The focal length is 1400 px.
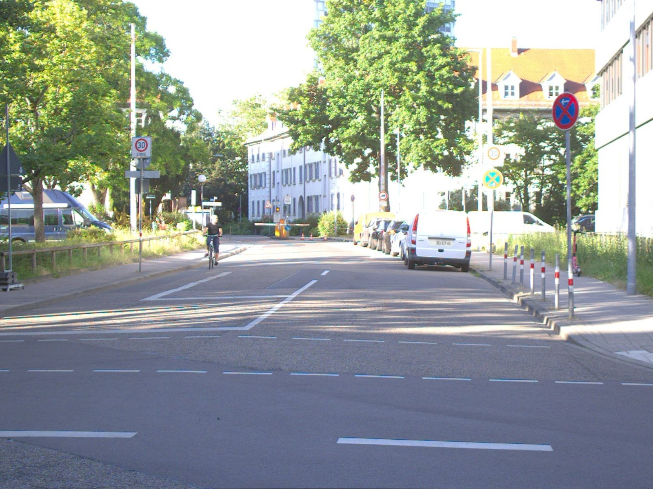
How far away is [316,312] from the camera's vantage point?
23271 millimetres

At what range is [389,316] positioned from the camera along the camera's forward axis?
22.8 m

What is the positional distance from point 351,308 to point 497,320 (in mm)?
3046

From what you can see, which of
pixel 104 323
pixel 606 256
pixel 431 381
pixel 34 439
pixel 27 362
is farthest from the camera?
pixel 606 256

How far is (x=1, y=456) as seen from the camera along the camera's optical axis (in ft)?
30.3

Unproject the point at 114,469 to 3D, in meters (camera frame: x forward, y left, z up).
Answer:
(8.68, 1.31, -1.39)

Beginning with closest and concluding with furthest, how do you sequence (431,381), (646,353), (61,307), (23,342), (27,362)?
(431,381) → (27,362) → (646,353) → (23,342) → (61,307)

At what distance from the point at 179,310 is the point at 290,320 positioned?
12.3ft

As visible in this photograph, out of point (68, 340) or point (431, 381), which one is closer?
point (431, 381)

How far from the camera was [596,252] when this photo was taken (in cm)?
3803

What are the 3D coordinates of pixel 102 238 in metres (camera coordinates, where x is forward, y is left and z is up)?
(48.46, 7.79, 0.21)

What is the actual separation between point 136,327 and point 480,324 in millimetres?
5272

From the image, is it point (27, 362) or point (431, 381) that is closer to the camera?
point (431, 381)

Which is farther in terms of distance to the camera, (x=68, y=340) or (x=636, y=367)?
(x=68, y=340)

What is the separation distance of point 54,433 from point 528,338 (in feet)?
34.5

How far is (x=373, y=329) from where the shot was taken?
20276 millimetres

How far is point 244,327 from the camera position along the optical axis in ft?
66.3

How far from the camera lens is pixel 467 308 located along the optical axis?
25419mm

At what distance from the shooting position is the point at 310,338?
60.6ft

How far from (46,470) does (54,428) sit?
166cm

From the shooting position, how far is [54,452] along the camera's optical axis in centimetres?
930

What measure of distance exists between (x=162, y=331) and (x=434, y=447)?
1058cm

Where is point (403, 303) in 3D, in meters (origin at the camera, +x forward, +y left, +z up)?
(26.02, -1.44, -1.09)
